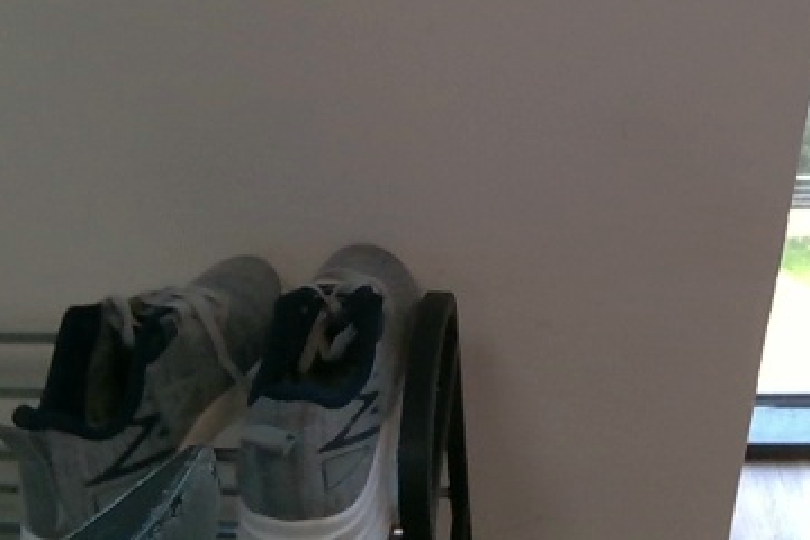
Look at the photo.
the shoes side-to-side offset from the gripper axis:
11 cm left.
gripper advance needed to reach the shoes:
27 cm.
